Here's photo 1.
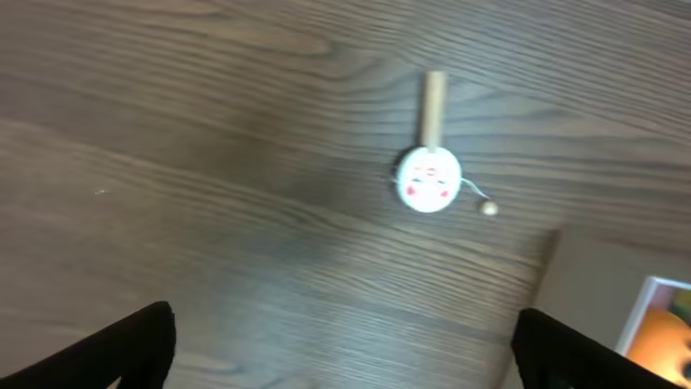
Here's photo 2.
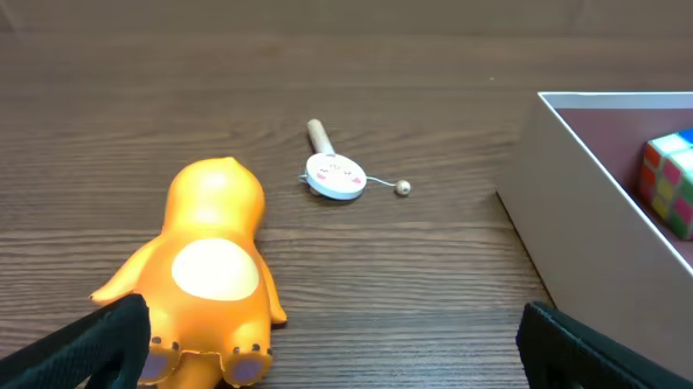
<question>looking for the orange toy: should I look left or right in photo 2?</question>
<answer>left</answer>
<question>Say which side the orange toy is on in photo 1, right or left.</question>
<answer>right</answer>
